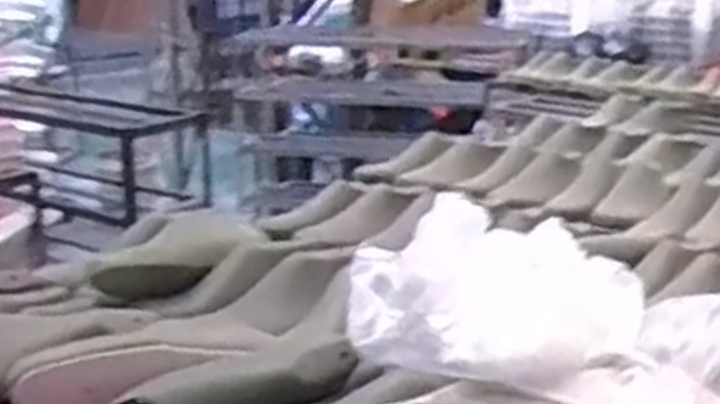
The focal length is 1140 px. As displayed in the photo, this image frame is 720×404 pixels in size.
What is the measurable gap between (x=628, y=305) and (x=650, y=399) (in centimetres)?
7.8

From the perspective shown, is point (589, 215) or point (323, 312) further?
point (589, 215)

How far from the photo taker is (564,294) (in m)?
0.944

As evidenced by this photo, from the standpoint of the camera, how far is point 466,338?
0.914 meters

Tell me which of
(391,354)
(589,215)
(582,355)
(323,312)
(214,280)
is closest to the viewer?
(582,355)

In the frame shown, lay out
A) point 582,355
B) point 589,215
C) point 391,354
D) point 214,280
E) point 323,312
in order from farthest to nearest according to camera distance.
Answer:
point 589,215
point 214,280
point 323,312
point 391,354
point 582,355

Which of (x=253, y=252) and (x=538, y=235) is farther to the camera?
(x=253, y=252)

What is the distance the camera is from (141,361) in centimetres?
104.0

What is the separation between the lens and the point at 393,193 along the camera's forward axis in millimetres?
1823

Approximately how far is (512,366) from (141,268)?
0.627 m

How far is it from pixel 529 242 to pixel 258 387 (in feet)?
0.888

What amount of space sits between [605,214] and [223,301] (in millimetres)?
706

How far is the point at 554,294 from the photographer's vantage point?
37.19 inches

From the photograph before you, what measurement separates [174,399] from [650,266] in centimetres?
71.5

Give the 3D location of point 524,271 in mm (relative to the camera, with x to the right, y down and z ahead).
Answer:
(140, 60, 959)

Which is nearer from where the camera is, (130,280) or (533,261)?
(533,261)

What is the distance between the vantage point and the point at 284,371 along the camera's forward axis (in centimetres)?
101.7

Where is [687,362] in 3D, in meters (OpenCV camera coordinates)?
(0.272, 0.134, 0.937)

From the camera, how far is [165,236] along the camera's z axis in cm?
139.6

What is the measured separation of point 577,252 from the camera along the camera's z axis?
0.954 m

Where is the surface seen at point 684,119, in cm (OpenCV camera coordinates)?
(73.3, -18.6, 255.7)

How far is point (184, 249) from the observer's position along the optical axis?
4.593 feet

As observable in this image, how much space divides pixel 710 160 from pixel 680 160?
0.060 metres
